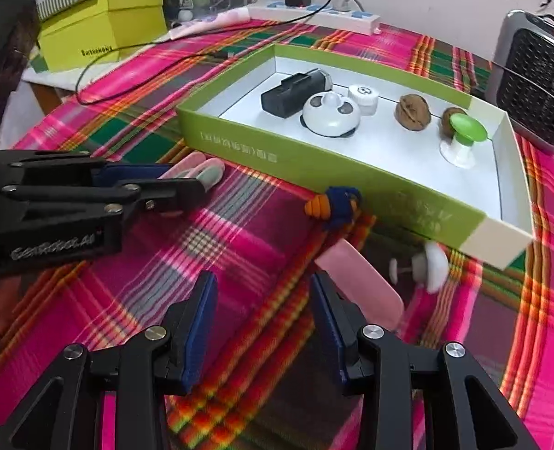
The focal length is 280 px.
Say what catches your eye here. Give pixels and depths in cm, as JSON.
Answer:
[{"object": "white knob", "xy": [431, 267], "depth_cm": 11.9}, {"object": "yellow-green carton", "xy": [102, 27], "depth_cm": 31.2}]

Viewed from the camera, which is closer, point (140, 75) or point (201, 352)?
point (201, 352)

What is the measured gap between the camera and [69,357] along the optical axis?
58 millimetres

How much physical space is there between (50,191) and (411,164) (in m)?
0.217

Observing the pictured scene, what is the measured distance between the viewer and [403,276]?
139 millimetres

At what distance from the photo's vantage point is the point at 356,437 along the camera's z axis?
0.313 ft

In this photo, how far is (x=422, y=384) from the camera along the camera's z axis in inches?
2.68

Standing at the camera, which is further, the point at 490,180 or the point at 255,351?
the point at 490,180

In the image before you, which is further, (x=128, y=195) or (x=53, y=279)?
(x=53, y=279)

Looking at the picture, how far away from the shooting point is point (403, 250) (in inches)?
5.80

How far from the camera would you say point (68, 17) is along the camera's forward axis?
0.297 m

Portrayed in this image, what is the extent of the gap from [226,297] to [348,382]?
84 mm

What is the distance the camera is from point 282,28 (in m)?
0.386

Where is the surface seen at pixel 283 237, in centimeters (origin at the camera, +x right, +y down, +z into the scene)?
(0.4, 0.7, 15.7)

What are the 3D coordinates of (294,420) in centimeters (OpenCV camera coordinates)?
(0.9, 8.5, 10.2)

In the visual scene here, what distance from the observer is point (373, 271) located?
0.119 meters

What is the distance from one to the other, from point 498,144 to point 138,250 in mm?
292

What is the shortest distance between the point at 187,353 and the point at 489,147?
0.893ft
